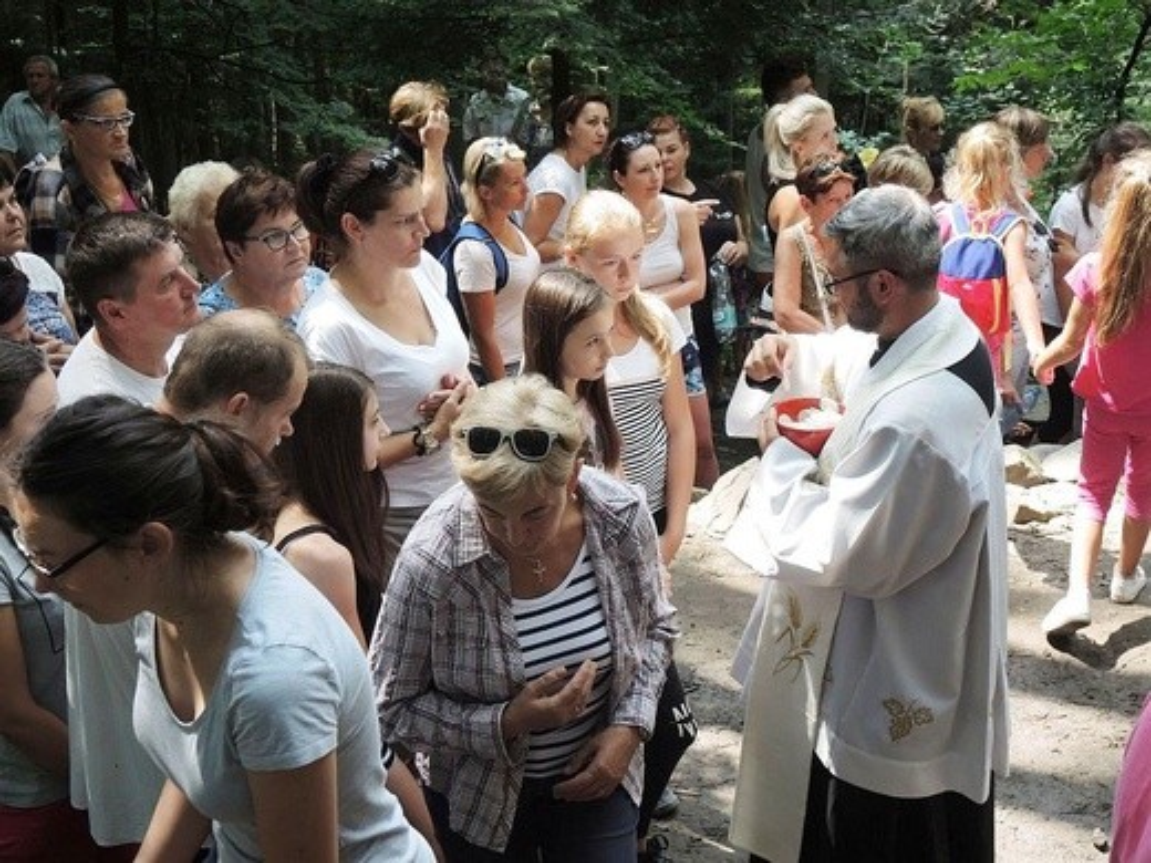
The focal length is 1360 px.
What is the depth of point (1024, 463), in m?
7.344
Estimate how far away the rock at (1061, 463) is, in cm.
756.1
